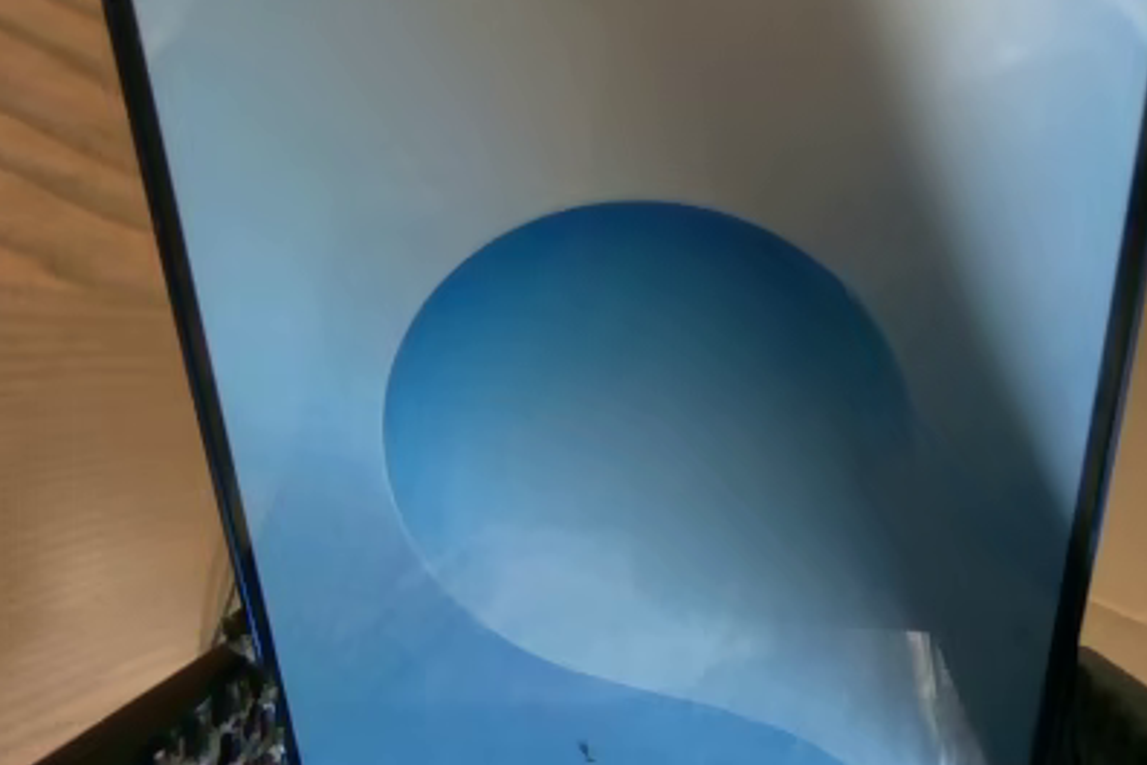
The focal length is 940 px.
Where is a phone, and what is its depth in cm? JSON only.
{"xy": [653, 131], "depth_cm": 7.0}
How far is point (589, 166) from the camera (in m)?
0.071
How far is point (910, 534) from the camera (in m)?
0.081
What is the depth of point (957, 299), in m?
0.073
